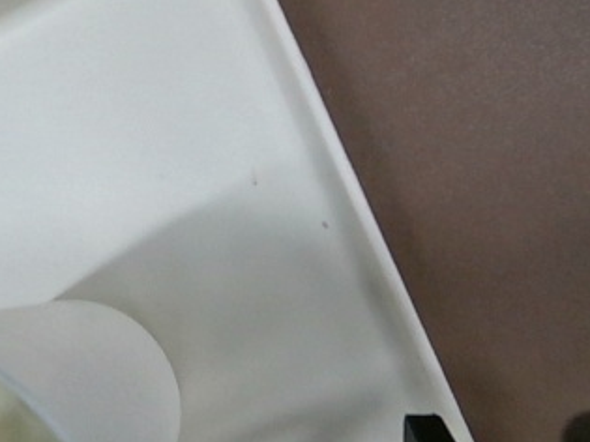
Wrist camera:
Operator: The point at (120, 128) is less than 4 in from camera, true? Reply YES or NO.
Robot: NO
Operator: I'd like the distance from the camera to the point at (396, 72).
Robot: 7.5 in
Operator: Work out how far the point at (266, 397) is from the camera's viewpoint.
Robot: 7.8 in
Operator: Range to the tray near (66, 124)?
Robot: 7.7 in
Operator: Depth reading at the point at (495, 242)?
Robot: 7.6 in
